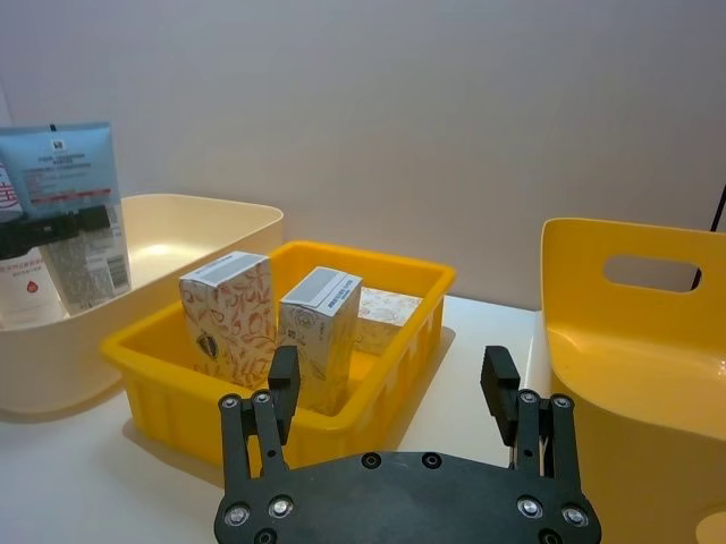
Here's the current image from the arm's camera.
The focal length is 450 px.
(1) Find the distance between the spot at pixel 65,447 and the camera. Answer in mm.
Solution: 296 mm
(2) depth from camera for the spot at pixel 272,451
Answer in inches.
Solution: 5.3 in
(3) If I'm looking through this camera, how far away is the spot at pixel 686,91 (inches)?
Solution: 14.9 in
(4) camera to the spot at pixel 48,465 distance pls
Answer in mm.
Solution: 282 mm
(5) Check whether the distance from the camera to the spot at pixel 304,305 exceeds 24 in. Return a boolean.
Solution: false
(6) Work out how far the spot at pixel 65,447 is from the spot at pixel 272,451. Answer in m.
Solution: 0.245 m
